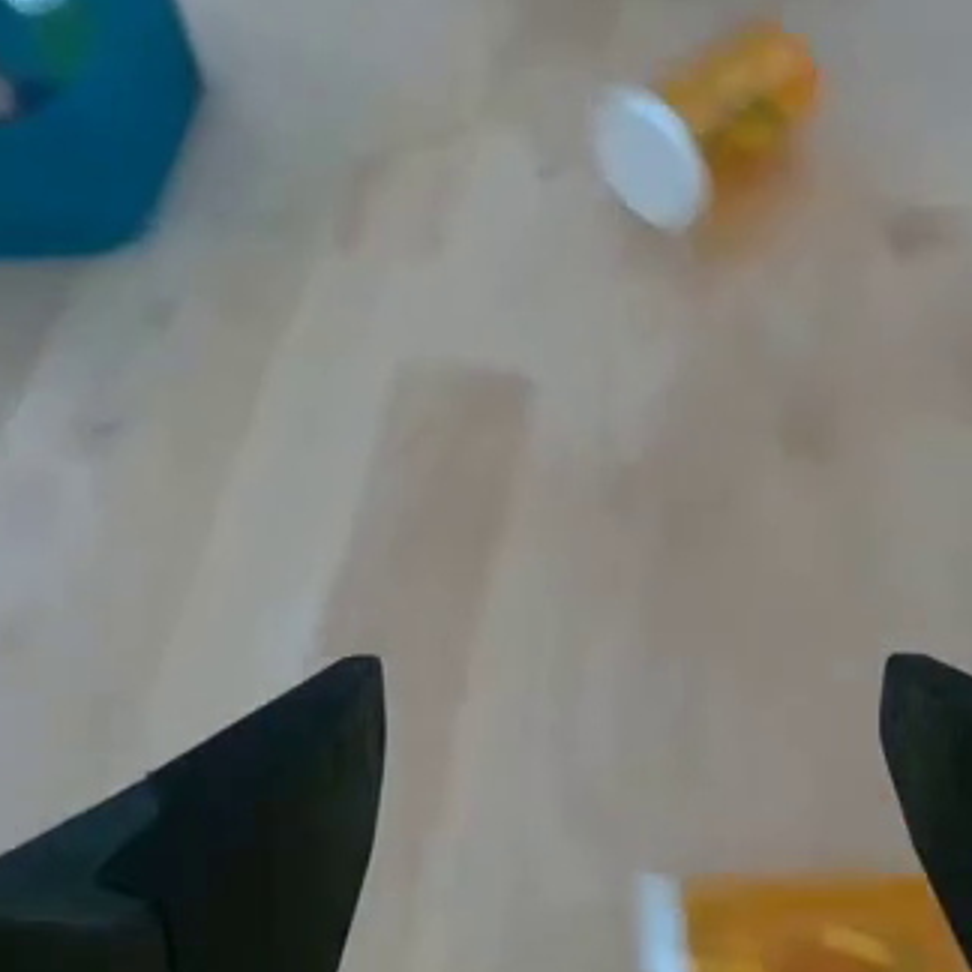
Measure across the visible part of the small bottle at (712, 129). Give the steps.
Physical size ≈ 7.7 cm
Edge pixels: (608, 177), (818, 81)
Size in the image = √((818 - 608)² + (177 - 81)²) = 231 px
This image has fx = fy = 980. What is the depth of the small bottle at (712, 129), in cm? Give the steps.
Depth = focal length · physical size / size in the image = 980 · 7.7 / 231 = 32.7 cm
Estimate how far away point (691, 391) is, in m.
0.304
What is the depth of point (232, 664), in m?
0.283
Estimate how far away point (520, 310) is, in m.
0.329
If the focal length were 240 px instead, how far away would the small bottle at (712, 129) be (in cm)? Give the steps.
Depth = focal length · physical size / size in the image = 240 · 7.7 / 231 = 8.0 cm
